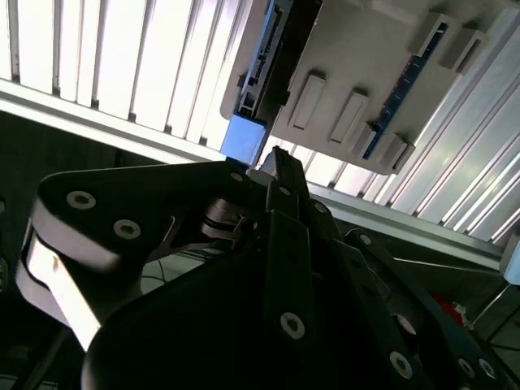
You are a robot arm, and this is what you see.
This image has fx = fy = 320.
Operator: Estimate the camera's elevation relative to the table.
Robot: 332 millimetres
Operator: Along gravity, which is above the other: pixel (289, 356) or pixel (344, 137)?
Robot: pixel (289, 356)
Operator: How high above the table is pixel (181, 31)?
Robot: 0 millimetres
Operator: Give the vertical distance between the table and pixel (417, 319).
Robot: 269 millimetres
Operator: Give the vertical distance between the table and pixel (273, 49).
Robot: 153 millimetres
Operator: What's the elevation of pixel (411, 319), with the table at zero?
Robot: 268 millimetres
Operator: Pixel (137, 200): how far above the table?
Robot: 263 millimetres
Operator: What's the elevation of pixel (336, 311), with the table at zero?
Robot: 278 millimetres
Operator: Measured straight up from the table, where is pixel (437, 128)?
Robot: 0 millimetres
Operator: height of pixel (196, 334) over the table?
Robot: 294 millimetres
